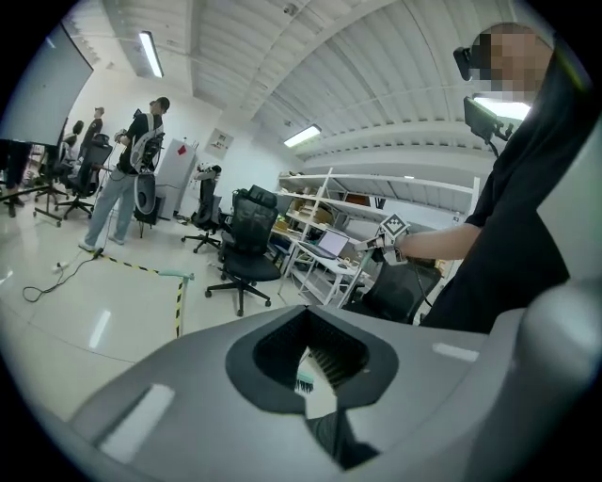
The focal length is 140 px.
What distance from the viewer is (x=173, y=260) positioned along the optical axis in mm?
1341

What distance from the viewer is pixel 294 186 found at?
3939 millimetres

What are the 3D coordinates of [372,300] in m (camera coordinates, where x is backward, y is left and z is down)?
(-1.139, -0.633, 0.561)

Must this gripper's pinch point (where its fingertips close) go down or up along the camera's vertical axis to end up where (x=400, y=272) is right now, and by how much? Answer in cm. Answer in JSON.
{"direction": "down", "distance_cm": 24.7}

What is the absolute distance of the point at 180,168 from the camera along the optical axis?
2.032m

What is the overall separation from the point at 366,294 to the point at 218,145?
3.801m

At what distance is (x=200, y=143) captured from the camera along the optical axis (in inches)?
91.59

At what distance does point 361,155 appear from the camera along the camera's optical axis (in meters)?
2.551

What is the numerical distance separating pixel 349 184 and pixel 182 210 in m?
3.484

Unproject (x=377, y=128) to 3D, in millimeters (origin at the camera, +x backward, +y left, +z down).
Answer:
(-1784, -1208, -1766)

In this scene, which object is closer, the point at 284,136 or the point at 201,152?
the point at 201,152

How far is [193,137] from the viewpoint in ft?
7.196

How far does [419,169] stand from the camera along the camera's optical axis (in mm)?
1753

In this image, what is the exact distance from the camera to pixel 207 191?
67.07 inches

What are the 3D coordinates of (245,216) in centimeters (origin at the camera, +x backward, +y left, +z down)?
(-139.7, 59.1, -23.1)

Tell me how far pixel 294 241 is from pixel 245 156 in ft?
9.069

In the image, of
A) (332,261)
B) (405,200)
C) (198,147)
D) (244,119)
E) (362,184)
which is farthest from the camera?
(244,119)

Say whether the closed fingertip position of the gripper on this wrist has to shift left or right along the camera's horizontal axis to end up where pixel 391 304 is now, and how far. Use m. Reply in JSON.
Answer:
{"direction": "right", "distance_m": 0.746}

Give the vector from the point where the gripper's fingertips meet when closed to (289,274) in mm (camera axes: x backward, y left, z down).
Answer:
(-2320, 236, 577)

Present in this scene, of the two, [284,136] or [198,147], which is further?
[284,136]

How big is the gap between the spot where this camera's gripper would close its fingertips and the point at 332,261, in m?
1.251

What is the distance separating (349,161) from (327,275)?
2.476 metres

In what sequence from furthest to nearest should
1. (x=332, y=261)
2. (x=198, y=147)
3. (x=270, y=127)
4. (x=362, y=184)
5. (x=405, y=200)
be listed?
1. (x=270, y=127)
2. (x=198, y=147)
3. (x=362, y=184)
4. (x=405, y=200)
5. (x=332, y=261)

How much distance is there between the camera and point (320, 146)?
9.771ft

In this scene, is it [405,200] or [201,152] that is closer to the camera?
[405,200]

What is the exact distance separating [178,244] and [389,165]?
363.9 cm

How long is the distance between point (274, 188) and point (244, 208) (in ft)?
8.358
